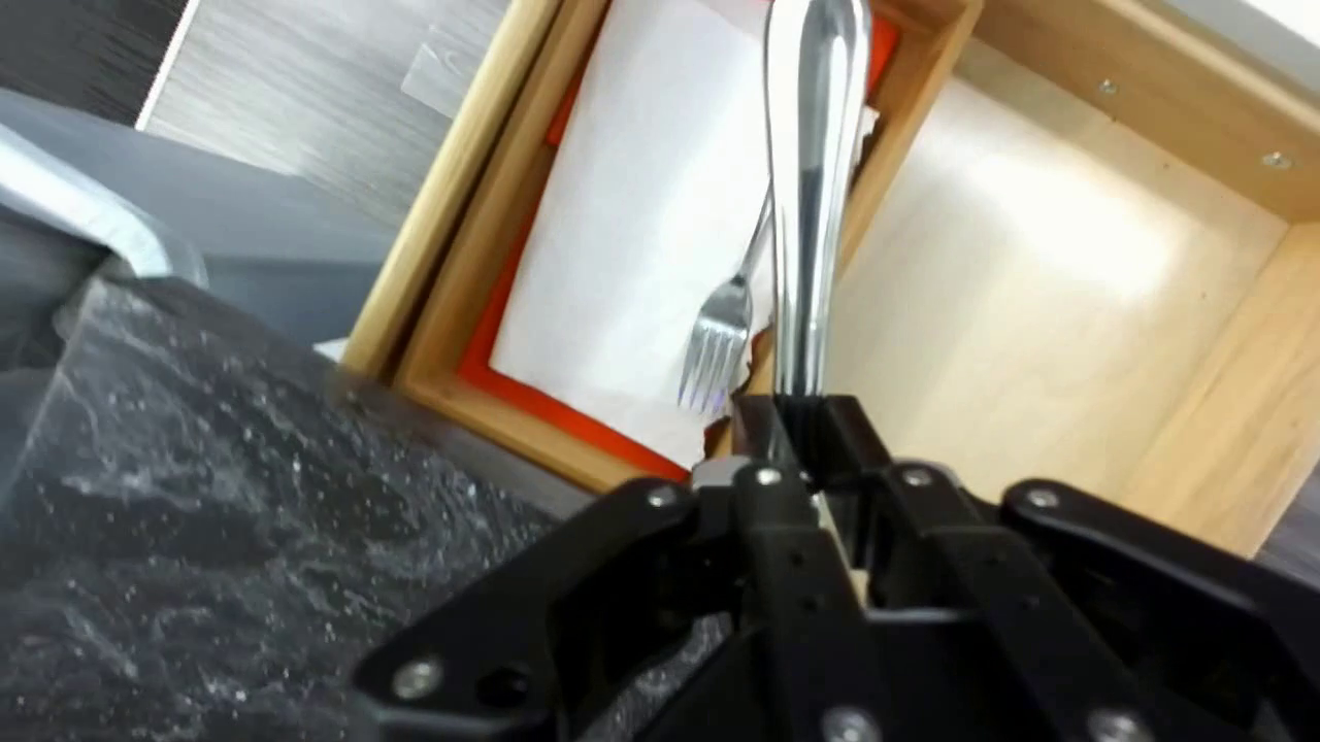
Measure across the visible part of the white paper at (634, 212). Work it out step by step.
True size ~ 10.0 cm
Endpoints: (544, 190), (749, 240)
Apparent size = sqrt((749 - 544)**2 + (240 - 190)**2) = 211 px
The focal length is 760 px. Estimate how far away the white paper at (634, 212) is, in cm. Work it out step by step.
Distance = focal length * true size / apparent size = 760 * 10.0 / 211 = 36.0 cm
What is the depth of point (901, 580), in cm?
12.5
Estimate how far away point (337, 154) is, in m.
1.068
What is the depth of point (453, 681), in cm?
8.2
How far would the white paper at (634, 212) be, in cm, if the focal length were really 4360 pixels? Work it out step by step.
Distance = focal length * true size / apparent size = 4360 * 10.0 / 211 = 206.6 cm
